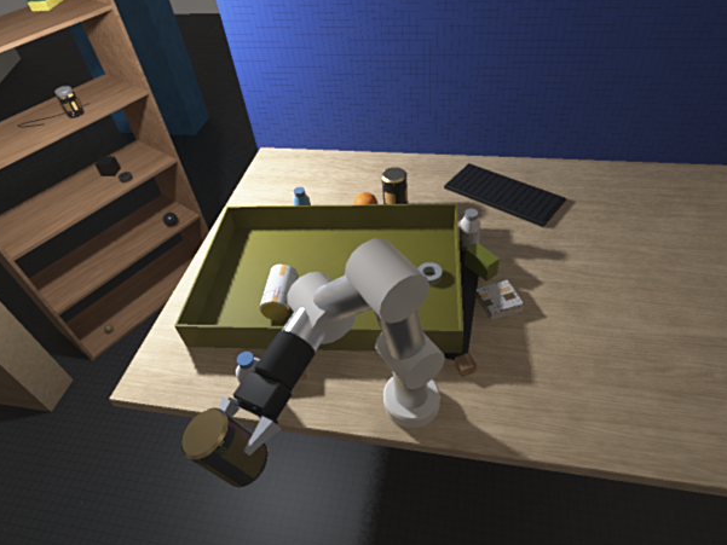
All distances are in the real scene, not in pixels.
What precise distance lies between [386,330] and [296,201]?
671 millimetres

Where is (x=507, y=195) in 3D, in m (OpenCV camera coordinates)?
(0.388, -0.209, 1.367)

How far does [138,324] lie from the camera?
2.434m

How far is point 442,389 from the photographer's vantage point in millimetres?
994

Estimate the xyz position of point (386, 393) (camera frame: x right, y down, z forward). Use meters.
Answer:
(0.043, 0.229, 0.960)

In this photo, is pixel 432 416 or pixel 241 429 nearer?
pixel 241 429

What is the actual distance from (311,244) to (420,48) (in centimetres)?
59.0

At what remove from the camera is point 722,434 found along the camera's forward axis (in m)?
0.881

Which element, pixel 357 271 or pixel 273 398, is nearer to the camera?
pixel 357 271

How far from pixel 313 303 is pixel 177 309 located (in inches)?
21.68

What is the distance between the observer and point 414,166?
1528mm

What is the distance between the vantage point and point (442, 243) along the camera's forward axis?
4.193 ft

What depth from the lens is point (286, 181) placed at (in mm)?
1531

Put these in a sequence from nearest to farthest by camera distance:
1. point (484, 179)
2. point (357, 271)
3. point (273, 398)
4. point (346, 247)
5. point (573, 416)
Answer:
point (357, 271), point (273, 398), point (573, 416), point (346, 247), point (484, 179)

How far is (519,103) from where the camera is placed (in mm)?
1392

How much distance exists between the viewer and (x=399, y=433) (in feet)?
3.081

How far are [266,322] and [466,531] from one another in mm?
1066
